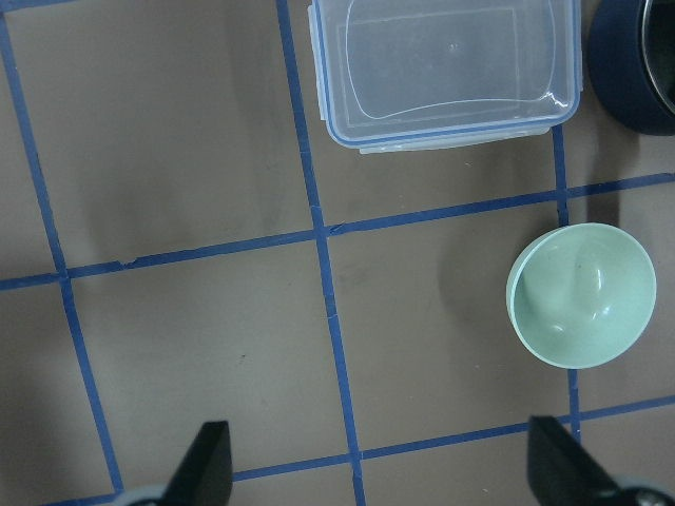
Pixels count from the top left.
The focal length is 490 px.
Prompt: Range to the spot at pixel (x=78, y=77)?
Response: 42.8 centimeters

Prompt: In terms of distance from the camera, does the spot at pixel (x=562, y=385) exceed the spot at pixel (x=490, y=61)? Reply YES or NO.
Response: YES

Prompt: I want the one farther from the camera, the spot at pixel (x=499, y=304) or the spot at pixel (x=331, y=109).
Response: the spot at pixel (x=499, y=304)

